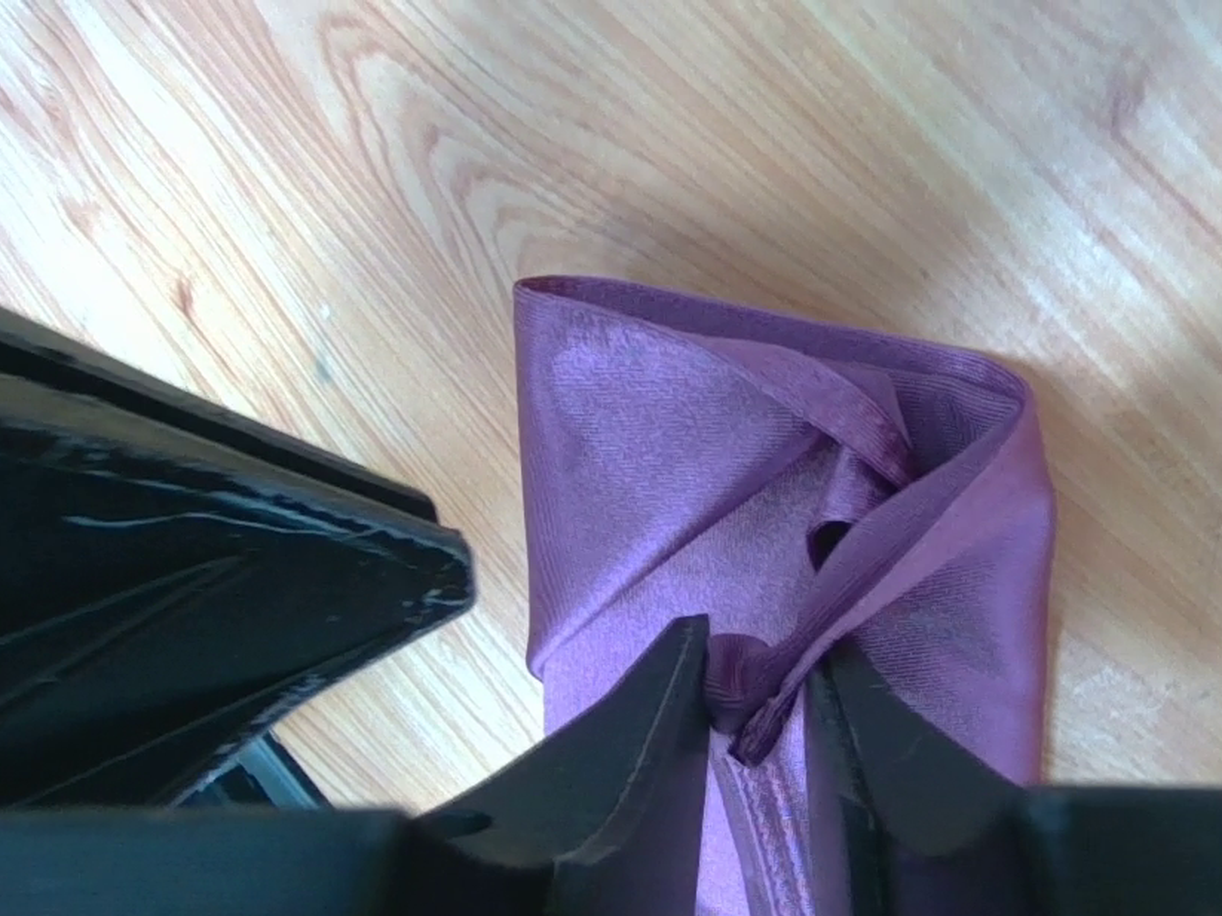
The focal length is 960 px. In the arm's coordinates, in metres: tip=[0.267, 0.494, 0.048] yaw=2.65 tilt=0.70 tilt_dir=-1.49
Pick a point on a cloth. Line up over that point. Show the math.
Cloth: pixel (790, 484)
Spot straight below the gripper: (778, 617)
Gap right in the image ~ 0.001 m
Gap up in the image ~ 0.022 m
Image right, in the arm's axes = (cos(yaw), sin(yaw)) = (cos(2.65), sin(2.65)) = (-0.882, 0.472)
Image up, in the arm's axes = (-sin(yaw), cos(yaw)) = (-0.472, -0.882)
Move = gap right * image right + gap up * image up = 0.001 * (-0.882, 0.472) + 0.022 * (-0.472, -0.882) = (-0.011, -0.019) m
Target = tip + move = (0.267, 0.494) + (-0.011, -0.019) = (0.256, 0.475) m
Length of the move = sqrt((-0.011)**2 + (-0.019)**2) = 0.022 m
Lined up to begin with (within 0.02 m)? 0.022 >= 0.02, so no
